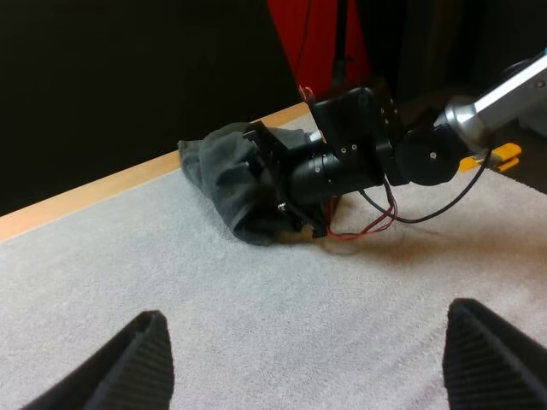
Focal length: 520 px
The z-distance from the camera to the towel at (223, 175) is 640mm.
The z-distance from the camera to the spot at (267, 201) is 626mm.
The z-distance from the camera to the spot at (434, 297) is 557mm.
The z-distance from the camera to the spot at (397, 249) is 619mm.
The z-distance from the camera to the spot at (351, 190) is 538mm.
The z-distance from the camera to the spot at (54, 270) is 600mm.
